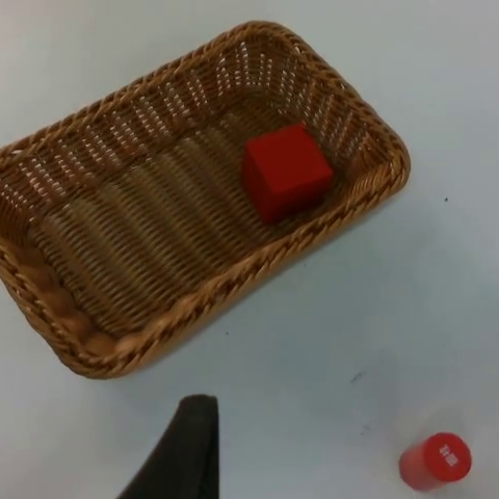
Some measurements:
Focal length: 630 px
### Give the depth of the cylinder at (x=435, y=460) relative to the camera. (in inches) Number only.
14.9

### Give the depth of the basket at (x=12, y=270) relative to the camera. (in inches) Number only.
16.6

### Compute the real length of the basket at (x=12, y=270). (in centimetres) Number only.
29.7

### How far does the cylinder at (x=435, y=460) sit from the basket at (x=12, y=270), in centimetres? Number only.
29.0

